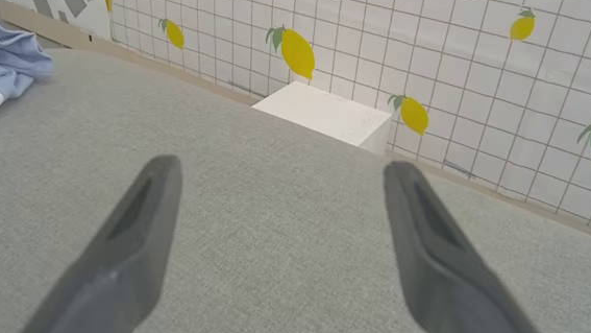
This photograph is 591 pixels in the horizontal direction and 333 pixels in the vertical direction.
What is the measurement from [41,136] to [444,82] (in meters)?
0.665

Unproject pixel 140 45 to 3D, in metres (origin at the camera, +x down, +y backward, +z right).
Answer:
(-0.301, -1.255, -0.385)

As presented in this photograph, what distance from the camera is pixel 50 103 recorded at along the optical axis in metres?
0.461

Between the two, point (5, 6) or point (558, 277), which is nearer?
point (558, 277)

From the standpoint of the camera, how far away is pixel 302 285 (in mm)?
302

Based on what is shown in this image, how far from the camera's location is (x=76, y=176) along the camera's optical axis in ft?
1.210

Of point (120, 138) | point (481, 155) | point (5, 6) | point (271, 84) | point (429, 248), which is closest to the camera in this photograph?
point (429, 248)

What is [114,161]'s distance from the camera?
1.278 feet

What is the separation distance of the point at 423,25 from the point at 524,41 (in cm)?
15.5

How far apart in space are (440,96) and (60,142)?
663 mm

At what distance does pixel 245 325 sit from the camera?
27.5 centimetres

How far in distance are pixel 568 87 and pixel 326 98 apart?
40.5cm

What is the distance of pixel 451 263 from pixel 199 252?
249 millimetres

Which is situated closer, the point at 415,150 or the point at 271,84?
the point at 415,150

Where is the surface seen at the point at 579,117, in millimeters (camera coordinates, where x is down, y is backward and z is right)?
(-74, -786, 423)

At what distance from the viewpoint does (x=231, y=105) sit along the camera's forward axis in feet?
1.649

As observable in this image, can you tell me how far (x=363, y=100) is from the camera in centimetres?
98.0

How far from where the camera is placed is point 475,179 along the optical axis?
918mm

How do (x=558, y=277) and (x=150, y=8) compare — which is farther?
(x=150, y=8)

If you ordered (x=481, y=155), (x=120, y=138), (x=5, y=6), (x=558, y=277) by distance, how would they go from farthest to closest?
(x=5, y=6)
(x=481, y=155)
(x=120, y=138)
(x=558, y=277)

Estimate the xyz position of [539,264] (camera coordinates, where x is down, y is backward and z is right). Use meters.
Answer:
(0.062, -0.344, 0.156)

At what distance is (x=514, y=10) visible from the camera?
2.514 feet

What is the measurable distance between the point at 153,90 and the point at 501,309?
48.1 centimetres
